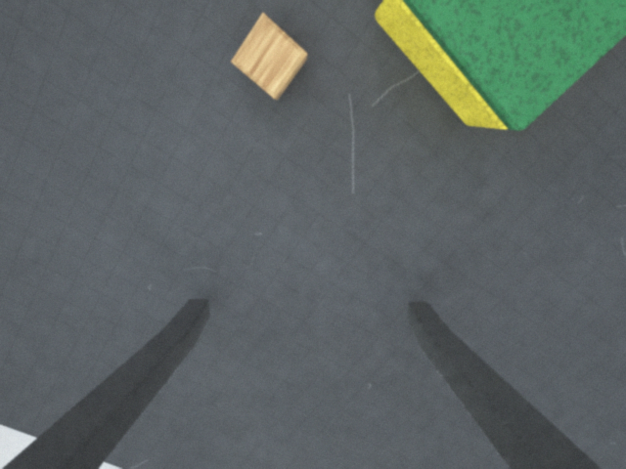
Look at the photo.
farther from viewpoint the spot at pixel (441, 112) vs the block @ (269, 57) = the spot at pixel (441, 112)
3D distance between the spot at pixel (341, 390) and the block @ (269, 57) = 168 mm
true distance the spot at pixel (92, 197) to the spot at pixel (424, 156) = 143 mm
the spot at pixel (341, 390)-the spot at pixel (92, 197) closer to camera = the spot at pixel (92, 197)
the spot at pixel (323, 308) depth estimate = 164 mm
